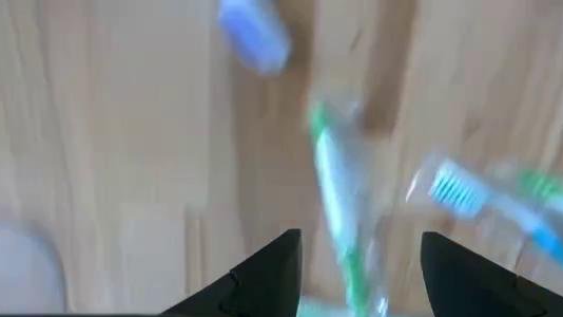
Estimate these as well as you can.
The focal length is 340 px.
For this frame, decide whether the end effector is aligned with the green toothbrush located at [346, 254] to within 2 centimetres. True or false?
False
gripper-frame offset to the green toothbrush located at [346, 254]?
Left by 0.3 centimetres, down by 3.8 centimetres, forward by 6.5 centimetres
